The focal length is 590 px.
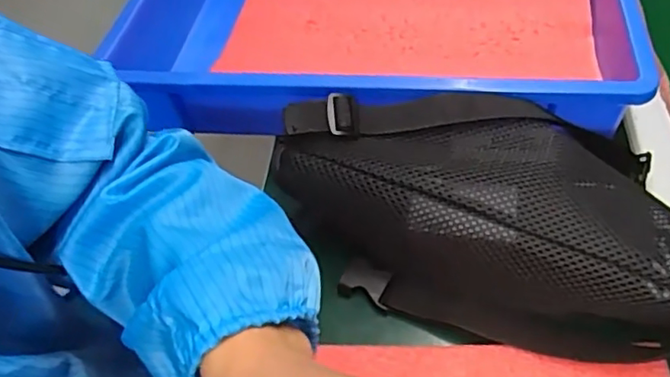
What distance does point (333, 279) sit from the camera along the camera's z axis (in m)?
0.421

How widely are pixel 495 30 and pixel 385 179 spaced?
263 millimetres

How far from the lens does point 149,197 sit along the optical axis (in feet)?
1.150

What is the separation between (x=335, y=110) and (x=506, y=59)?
0.213 metres

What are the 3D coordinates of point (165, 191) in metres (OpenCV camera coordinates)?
(-0.099, 0.001, 0.351)

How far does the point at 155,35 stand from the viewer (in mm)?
718

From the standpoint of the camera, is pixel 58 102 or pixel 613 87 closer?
pixel 58 102

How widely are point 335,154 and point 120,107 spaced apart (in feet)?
0.442

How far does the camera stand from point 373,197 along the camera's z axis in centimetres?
37.3

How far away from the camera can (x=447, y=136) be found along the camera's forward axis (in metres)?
0.395

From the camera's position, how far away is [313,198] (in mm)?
395

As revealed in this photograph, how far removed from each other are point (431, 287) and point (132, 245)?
0.603ft

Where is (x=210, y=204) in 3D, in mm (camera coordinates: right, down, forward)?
(-71, 9, 342)

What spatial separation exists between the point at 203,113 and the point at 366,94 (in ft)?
0.487

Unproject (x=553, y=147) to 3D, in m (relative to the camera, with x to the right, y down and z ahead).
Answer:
(0.146, -0.028, 0.386)

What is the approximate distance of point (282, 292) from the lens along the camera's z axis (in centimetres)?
28.5

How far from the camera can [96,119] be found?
354mm

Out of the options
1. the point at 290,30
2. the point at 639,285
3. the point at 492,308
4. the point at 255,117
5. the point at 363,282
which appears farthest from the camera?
the point at 290,30

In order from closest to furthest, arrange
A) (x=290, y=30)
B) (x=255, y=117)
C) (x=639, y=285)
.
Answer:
(x=639, y=285) → (x=255, y=117) → (x=290, y=30)

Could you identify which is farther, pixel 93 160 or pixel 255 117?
pixel 255 117

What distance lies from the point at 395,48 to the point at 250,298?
35.5 cm

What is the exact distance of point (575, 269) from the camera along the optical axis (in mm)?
339

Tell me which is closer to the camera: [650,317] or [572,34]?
[650,317]
